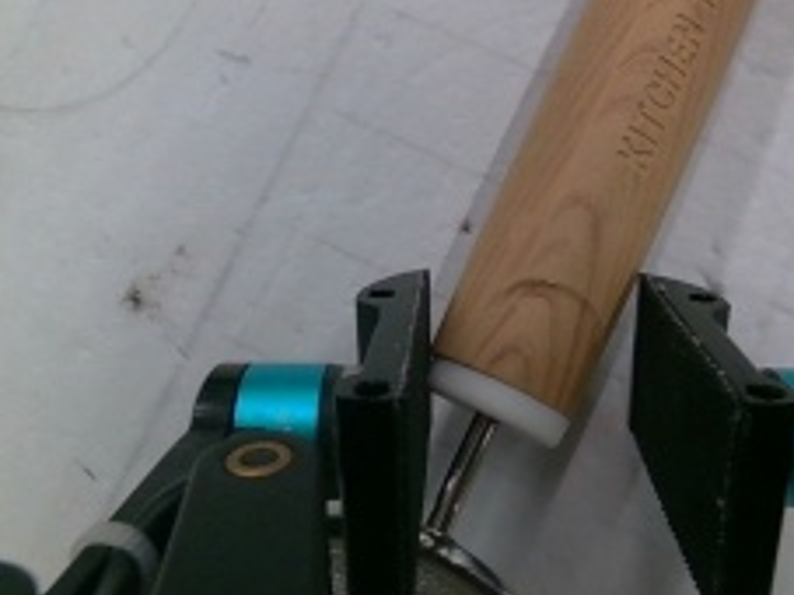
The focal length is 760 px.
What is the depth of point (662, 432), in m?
0.09
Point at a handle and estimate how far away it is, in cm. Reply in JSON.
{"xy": [568, 236], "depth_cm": 10.2}
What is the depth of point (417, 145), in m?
0.12
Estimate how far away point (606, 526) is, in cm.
11.0
